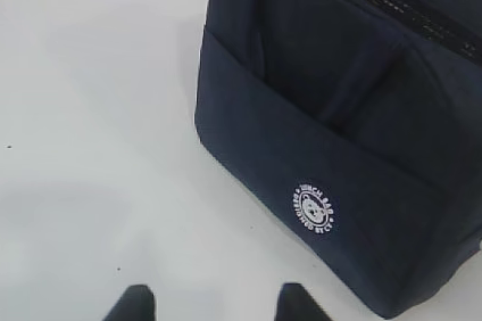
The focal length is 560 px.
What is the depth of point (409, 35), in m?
0.271
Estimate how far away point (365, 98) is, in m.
0.305
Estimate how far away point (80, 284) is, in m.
0.384
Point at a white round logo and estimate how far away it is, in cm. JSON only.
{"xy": [314, 208], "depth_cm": 36.5}
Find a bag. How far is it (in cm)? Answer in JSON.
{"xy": [374, 115], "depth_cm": 30.5}
